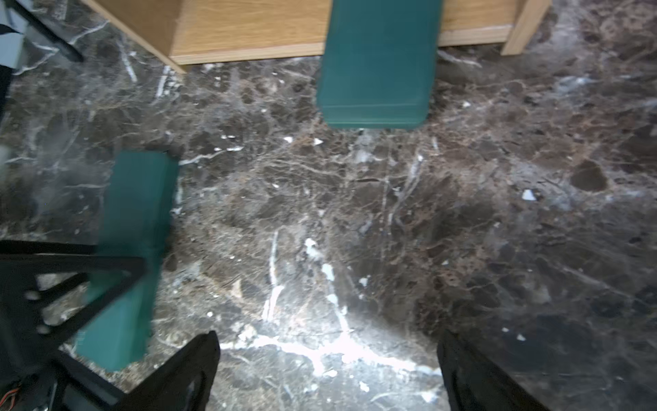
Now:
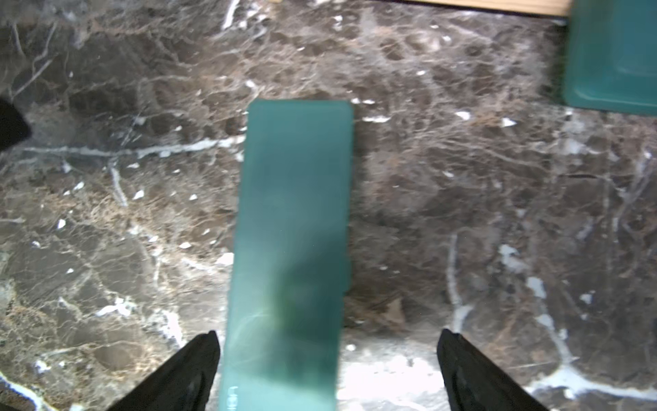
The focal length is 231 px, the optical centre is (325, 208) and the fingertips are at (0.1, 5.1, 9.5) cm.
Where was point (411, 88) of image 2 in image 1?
[257, 122]
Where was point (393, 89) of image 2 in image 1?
[246, 125]
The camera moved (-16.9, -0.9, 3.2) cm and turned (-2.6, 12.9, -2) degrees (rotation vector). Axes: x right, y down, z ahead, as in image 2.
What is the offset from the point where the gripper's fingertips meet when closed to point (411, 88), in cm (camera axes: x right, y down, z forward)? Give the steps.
In image 1: (257, 122)
Lens distortion: small
With the camera's turn undone = (257, 122) rotated by (2.6, -12.9, 2) degrees = (197, 97)
Shift in x = 197 − 411 = -214 px
Pixels from centre = 197 − 325 = -128 px
Depth = (focal length × move right − pixels from centre × move ahead) ÷ shift = (231 × (-16.9) − (-128) × 3.2) ÷ (-214) = (-3903.9 − (-409.6)) ÷ (-214) = -3494.3 ÷ (-214) = 16.3 cm
Right of the camera ≈ 6.1 cm
Down from the camera ≈ -8.0 cm
Offset = (right, down, depth) − fingertips = (6.1, -8.0, 16.3) − (0.1, 5.1, 9.5) = (6.0, -13.1, 6.8) cm
Is that point where the fingertips would close? no
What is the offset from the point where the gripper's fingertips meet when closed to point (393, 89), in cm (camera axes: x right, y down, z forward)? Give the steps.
In image 1: (246, 125)
Lens distortion: small
With the camera's turn undone = (246, 125) rotated by (2.6, -12.9, 2) degrees = (183, 99)
Shift in x = 183 − 393 = -210 px
Pixels from centre = 183 − 325 = -142 px
Depth = (focal length × move right − pixels from centre × move ahead) ÷ shift = (231 × (-16.9) − (-142) × 3.2) ÷ (-210) = (-3903.9 − (-454.4)) ÷ (-210) = -3449.5 ÷ (-210) = 16.4 cm
Right of the camera ≈ 4.8 cm
Down from the camera ≈ -7.9 cm
Offset = (right, down, depth) − fingertips = (4.8, -7.9, 16.4) − (0.1, 5.1, 9.5) = (4.7, -13.0, 6.9) cm
Is that point where the fingertips would close? no
